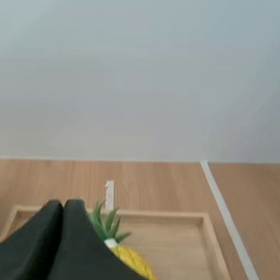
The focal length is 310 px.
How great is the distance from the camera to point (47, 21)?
425mm

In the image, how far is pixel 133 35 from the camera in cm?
44.6

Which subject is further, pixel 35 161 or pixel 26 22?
pixel 35 161

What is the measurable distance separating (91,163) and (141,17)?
0.262 meters

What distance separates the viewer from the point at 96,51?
0.455m

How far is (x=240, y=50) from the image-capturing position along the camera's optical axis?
471 millimetres

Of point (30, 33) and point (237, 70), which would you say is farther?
point (237, 70)

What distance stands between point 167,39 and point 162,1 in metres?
0.055

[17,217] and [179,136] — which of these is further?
[179,136]

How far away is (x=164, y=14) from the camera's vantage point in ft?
1.425

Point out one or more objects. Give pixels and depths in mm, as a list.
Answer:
- pineapple (131, 257): 304 mm

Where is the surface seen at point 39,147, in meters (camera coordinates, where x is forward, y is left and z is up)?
(0.540, 0.182, -0.015)

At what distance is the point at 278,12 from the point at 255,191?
0.266 m

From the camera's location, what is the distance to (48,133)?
0.526 metres

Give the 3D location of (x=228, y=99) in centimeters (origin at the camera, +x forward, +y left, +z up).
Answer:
(51.3, -14.1, 6.5)

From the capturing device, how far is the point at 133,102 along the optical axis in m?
0.505

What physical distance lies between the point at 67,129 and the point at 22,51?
0.150 m

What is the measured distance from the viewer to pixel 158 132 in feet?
1.766
